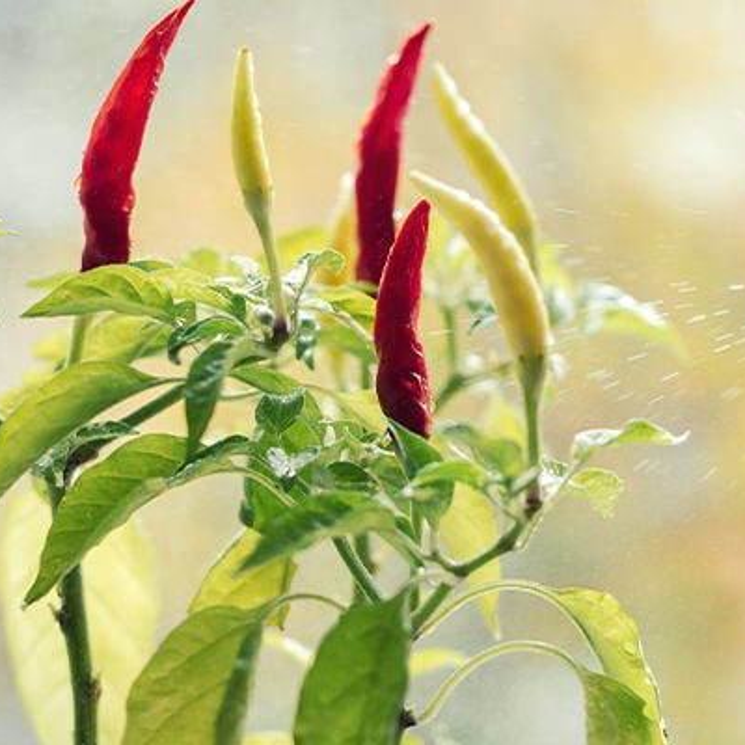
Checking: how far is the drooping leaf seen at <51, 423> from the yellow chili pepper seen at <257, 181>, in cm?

7.5 cm or so.

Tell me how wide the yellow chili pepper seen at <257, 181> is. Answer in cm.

Probably around 0.8 cm.

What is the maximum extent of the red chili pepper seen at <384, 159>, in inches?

Maybe 2.6 in.

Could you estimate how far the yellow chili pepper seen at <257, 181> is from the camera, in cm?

Close to 55.6 cm.

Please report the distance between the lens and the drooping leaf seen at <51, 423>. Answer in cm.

Its depth is about 53.0 cm.

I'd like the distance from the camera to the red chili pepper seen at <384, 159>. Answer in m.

Maybe 0.608 m.

